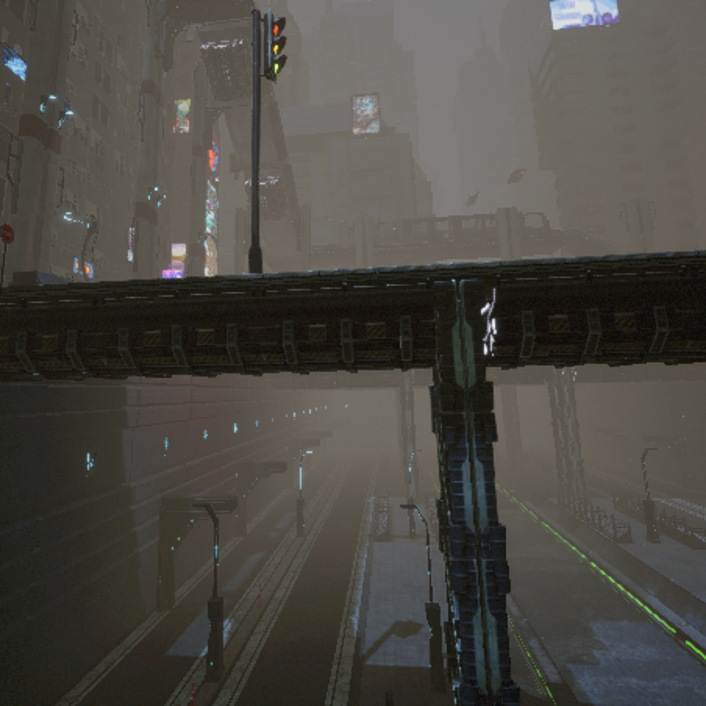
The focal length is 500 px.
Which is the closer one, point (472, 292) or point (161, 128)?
point (472, 292)

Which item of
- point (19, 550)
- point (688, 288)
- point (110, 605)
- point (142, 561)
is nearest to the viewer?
point (688, 288)

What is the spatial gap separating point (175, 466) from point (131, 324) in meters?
16.9

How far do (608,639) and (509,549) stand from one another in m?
12.9

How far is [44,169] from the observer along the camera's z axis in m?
21.6

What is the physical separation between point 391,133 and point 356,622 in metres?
70.9

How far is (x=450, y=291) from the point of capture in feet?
38.5

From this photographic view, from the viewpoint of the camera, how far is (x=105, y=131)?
3810cm

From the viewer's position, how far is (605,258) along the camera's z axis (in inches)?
402

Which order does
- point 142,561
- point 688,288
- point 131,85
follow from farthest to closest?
point 131,85, point 142,561, point 688,288

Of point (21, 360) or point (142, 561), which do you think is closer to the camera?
point (21, 360)

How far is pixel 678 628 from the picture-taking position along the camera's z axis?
23.5 metres

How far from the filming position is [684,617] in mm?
25537

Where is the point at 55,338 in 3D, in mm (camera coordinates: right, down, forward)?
(-7346, -419, 11889)

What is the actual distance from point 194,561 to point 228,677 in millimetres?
11358

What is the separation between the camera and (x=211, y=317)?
11659mm

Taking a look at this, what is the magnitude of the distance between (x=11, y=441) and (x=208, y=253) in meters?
48.0

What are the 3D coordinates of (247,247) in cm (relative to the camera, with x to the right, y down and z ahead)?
(-1190, -1209, 5438)

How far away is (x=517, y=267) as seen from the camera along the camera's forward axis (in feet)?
35.9

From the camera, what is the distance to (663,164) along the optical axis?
2799 inches

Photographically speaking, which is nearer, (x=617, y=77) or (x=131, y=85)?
(x=131, y=85)

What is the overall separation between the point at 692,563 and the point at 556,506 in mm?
14845

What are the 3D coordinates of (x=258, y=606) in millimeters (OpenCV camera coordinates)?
(-4433, 11427, 24278)
